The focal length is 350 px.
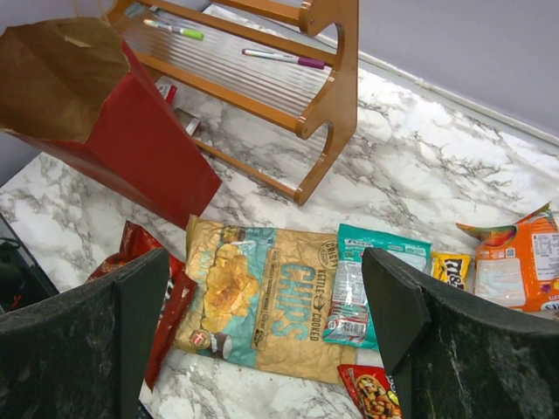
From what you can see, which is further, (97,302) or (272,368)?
(272,368)

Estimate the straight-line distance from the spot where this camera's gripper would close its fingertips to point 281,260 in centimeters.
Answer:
39.4

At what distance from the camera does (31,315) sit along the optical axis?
0.077 meters

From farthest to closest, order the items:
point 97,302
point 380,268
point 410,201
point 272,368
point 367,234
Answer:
1. point 410,201
2. point 367,234
3. point 272,368
4. point 380,268
5. point 97,302

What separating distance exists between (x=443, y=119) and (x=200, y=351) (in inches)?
22.07

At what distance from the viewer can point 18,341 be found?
0.202ft

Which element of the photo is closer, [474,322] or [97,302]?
[474,322]

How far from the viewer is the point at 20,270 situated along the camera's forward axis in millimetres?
622

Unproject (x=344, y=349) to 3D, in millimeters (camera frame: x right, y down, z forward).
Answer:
(88, 193, 477)

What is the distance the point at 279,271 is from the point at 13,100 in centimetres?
51.3

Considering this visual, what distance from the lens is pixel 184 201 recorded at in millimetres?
560

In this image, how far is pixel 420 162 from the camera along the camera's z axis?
58.3 centimetres

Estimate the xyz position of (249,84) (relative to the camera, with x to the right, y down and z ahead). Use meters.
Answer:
(-0.048, -0.192, 0.520)

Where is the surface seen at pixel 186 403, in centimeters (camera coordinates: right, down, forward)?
(-13.6, 27.7, 48.9)

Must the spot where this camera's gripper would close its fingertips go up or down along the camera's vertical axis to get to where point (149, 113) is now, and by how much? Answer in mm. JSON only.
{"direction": "up", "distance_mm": 145}

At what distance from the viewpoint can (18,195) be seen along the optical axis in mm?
728

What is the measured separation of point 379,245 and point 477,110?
12.78 inches

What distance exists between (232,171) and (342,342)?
0.357 m

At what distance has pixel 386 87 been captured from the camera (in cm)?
66.7

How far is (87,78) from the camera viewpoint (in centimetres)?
60.4

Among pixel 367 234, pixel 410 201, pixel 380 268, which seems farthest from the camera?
pixel 410 201

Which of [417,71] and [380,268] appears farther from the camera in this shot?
[417,71]

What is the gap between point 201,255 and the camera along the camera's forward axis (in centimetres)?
52.8

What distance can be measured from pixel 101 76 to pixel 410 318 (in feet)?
2.150

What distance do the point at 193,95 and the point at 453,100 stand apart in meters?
0.528

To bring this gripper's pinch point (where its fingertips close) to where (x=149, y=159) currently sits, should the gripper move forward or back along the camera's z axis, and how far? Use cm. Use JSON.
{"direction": "forward", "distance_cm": 31.6}

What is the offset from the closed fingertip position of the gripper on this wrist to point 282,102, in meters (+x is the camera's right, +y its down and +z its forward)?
(0.009, -0.174, 0.342)
